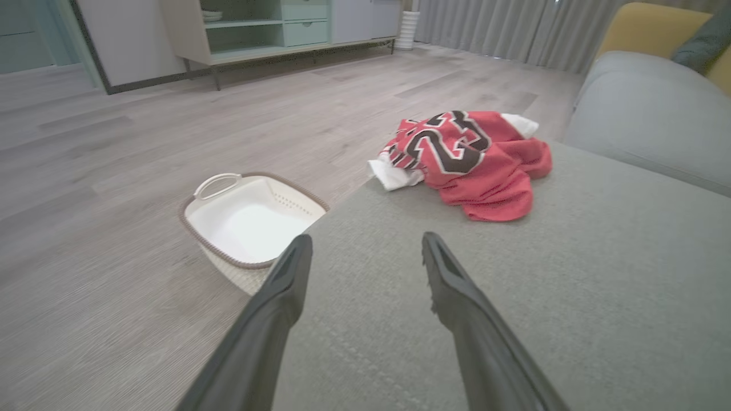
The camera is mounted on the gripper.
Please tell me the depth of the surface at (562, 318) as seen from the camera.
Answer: 19.3 cm.
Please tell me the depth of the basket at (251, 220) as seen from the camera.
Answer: 66.3 cm.
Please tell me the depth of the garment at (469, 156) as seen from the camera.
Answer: 26.0 cm.
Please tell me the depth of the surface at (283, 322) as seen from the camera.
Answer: 7.8 cm.
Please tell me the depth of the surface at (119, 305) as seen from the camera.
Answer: 57.2 cm.
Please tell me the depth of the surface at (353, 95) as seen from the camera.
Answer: 173.0 cm.
